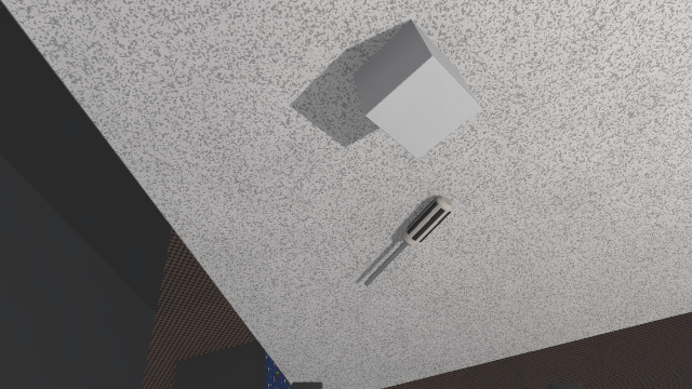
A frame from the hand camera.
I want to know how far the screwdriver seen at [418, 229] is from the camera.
~44.4 cm.
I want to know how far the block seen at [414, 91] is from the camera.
~29.9 cm.
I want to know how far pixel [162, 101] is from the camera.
~34.1 cm.
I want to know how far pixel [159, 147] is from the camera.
~36.7 cm.
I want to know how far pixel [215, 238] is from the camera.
~43.9 cm.
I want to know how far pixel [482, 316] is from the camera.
~58.9 cm.
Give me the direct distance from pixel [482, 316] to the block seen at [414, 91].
~38.1 cm.
